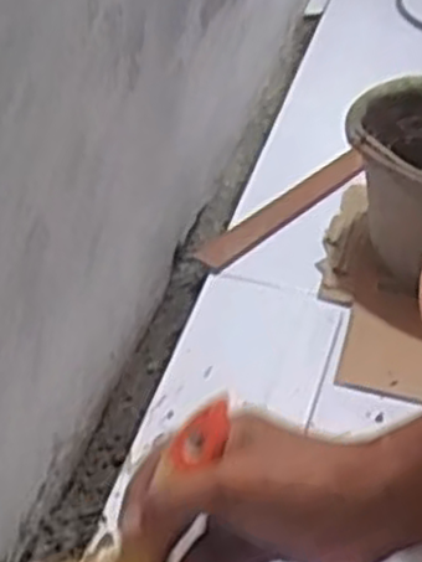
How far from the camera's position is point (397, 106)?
3.232 ft

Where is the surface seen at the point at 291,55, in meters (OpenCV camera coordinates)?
(0.132, -0.371, 1.471)

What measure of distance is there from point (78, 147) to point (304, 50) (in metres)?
0.96

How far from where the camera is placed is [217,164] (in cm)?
111.2

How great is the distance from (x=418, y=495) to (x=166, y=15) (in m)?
0.46

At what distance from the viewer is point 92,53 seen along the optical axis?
22.63 inches

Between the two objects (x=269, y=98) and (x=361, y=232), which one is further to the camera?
(x=269, y=98)

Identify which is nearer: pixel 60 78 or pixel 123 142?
pixel 60 78

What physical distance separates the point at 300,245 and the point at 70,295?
42.8 centimetres

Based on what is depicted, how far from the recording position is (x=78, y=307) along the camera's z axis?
0.66 meters

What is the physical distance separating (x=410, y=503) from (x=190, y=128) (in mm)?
548

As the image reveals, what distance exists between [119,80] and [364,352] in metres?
0.36

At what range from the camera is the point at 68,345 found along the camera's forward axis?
2.149ft

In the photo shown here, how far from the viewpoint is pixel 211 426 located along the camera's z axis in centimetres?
49.9

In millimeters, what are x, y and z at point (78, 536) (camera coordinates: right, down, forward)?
(-95, 184, 675)

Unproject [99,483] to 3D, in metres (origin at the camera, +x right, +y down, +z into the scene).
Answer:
(-0.090, 0.164, 0.758)

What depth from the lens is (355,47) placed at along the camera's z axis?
61.74 inches

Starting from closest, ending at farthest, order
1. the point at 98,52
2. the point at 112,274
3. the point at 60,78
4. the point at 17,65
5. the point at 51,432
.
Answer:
1. the point at 17,65
2. the point at 60,78
3. the point at 98,52
4. the point at 51,432
5. the point at 112,274

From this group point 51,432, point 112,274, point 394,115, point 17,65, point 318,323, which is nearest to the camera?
point 17,65

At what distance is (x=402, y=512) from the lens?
1.497 ft

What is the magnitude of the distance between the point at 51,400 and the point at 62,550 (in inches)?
4.36

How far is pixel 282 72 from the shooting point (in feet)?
4.69
